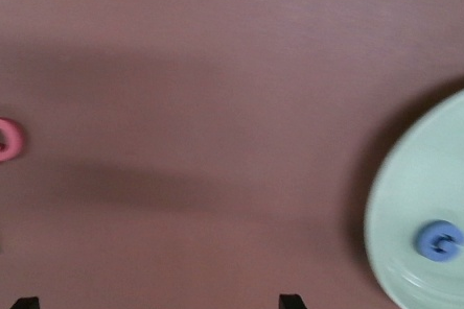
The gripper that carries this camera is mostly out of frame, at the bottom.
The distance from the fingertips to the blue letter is 9 inches.
